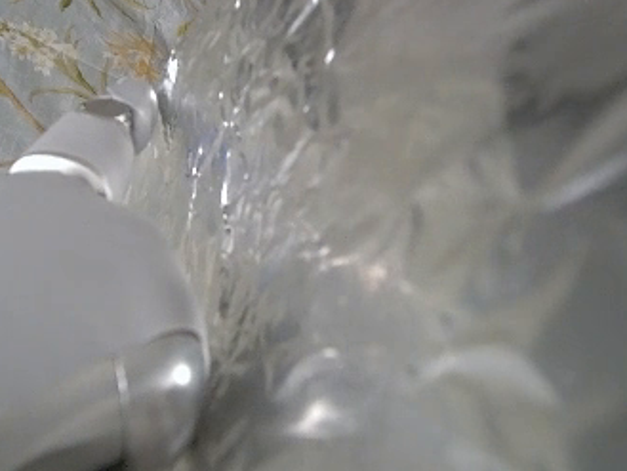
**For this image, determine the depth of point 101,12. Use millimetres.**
586mm

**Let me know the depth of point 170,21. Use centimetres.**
67.4cm

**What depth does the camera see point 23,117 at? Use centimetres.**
44.7cm

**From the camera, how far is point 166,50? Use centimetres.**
64.9cm

